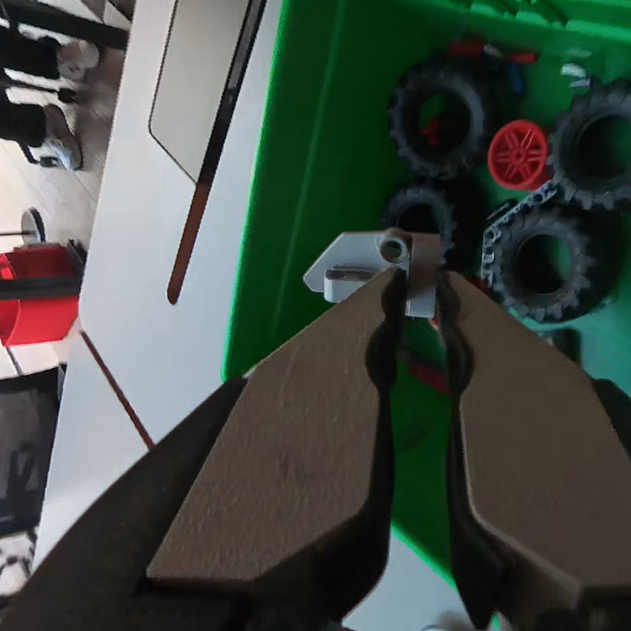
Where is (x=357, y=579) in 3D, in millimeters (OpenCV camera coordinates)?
(6, 36, 73)

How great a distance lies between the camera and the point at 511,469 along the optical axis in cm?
7.4

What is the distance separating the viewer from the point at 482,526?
0.219ft

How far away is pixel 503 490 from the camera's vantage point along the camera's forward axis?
71 millimetres

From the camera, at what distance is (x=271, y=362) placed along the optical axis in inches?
4.02

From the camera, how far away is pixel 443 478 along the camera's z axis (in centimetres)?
24.4

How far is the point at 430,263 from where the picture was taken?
0.137m

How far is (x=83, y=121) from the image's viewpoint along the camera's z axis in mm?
2522

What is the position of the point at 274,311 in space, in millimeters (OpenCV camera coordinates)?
(-18, -1, 303)

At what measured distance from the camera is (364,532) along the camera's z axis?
0.232ft

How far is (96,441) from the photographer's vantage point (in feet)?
2.371
